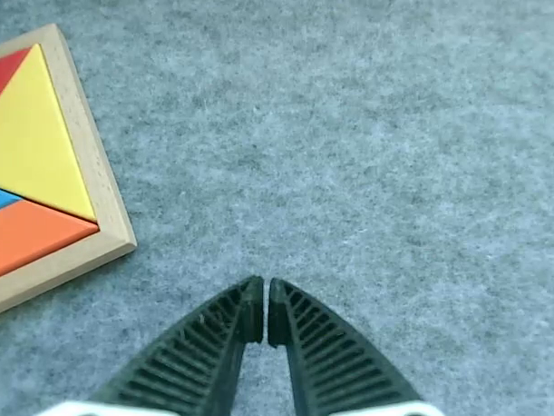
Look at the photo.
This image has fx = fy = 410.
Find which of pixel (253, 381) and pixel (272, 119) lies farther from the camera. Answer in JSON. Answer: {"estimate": "pixel (272, 119)"}
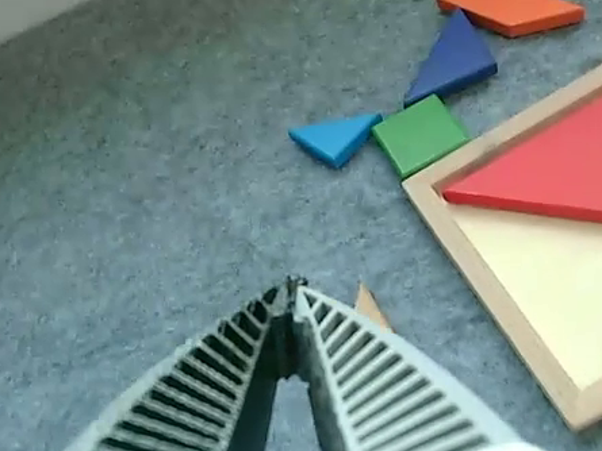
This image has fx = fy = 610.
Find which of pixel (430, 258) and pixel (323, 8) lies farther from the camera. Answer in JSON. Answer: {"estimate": "pixel (323, 8)"}
